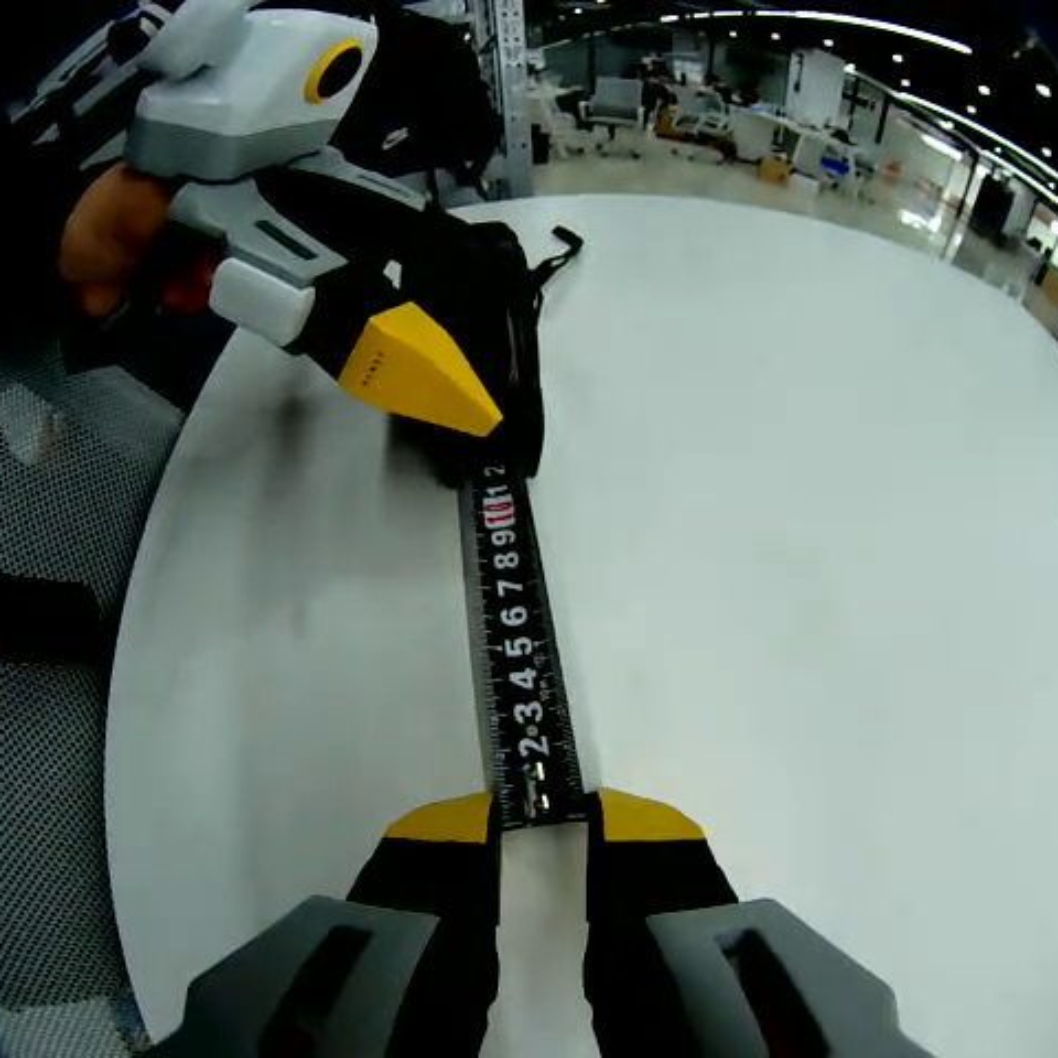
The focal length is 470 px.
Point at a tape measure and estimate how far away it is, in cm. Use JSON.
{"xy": [527, 732], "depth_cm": 11.5}
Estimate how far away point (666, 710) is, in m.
0.136
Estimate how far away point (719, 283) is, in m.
0.251
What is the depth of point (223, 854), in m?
0.110
